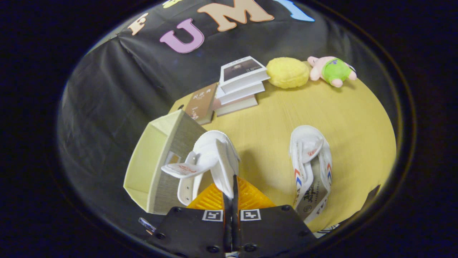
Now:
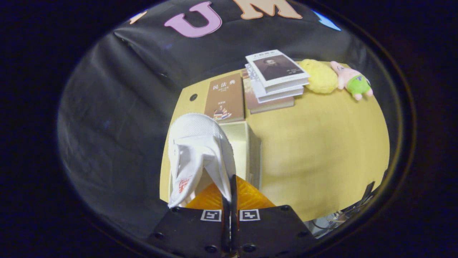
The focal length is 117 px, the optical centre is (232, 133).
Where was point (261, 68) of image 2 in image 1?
[225, 73]
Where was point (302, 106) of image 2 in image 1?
[268, 104]
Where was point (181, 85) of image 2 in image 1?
[175, 97]
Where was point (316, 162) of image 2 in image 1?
[279, 163]
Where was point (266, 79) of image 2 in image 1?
[224, 80]
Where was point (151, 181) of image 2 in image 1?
hidden
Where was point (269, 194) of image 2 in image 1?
hidden
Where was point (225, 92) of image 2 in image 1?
[200, 99]
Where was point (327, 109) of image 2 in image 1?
[298, 103]
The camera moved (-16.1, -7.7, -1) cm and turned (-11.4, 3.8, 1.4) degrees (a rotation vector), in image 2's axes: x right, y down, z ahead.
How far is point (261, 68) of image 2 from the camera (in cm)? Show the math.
In image 1: (225, 73)
Lens distortion: too large to triangulate
Depth by eye ≈ 35.7 cm
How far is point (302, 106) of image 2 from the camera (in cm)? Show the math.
In image 1: (268, 104)
Lens distortion: too large to triangulate
Depth by eye ≈ 36.0 cm
